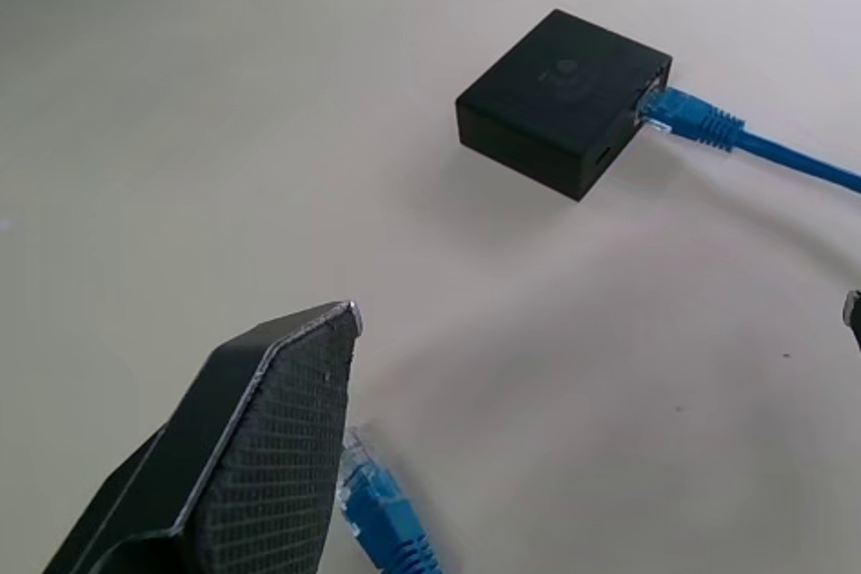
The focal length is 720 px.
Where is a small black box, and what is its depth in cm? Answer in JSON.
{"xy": [551, 111], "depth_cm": 20.5}
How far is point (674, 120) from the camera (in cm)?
21.5
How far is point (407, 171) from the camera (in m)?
0.213
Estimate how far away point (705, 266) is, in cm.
19.5
